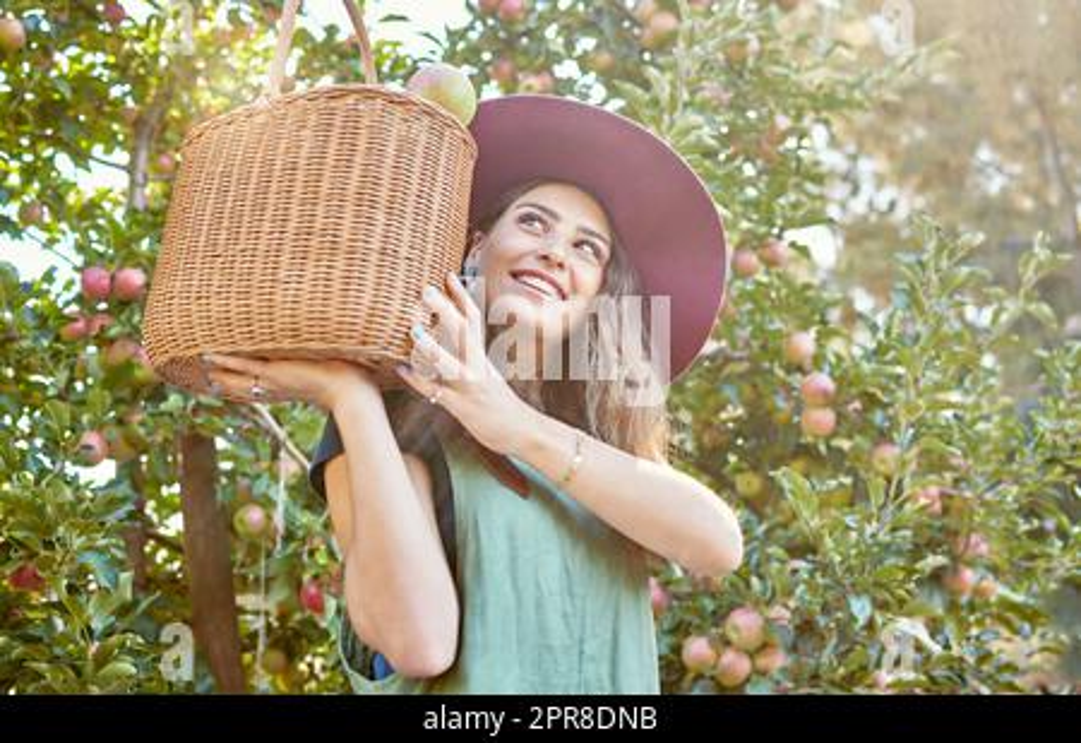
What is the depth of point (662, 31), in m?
2.549
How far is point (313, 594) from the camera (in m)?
2.170
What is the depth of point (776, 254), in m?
2.521
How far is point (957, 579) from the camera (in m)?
2.396
